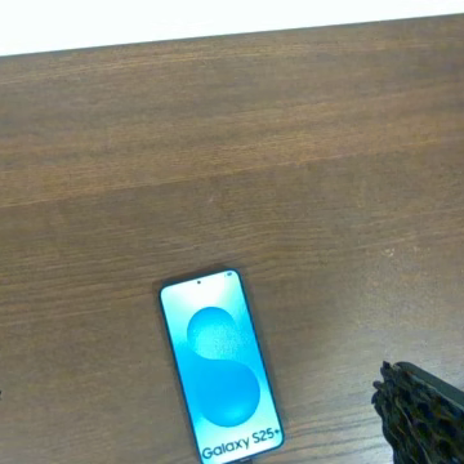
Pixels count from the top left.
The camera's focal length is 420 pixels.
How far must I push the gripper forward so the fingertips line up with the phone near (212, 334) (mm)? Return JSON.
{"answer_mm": 220}
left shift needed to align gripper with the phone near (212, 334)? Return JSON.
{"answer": false}
